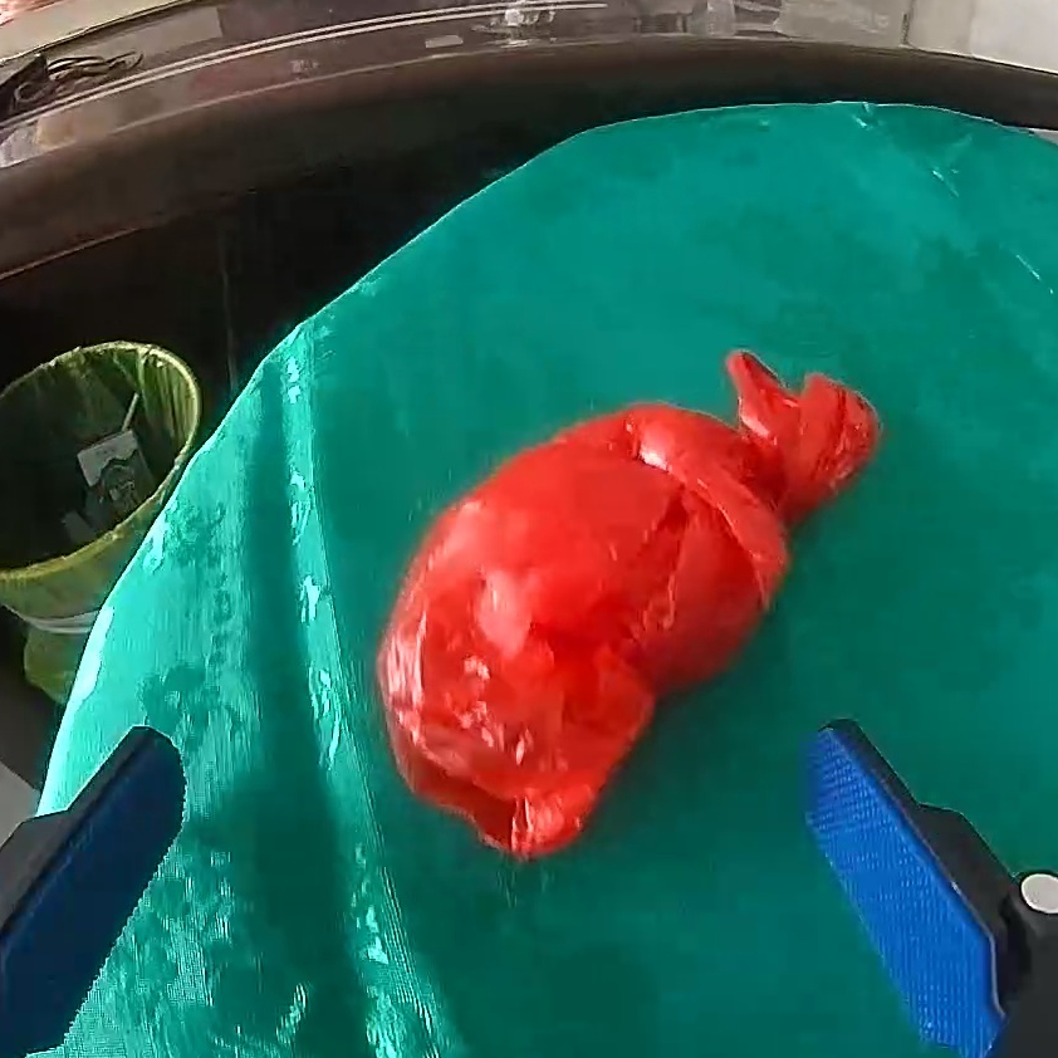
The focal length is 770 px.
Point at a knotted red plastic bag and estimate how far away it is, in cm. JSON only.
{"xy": [598, 592], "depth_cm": 10.6}
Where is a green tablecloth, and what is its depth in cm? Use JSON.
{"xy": [938, 341], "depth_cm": 19.1}
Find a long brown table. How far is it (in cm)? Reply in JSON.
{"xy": [498, 52], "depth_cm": 25.7}
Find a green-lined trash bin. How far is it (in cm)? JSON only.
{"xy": [73, 466], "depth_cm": 56.9}
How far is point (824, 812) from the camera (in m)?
0.10
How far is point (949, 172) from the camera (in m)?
0.26
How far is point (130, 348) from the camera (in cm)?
53.4
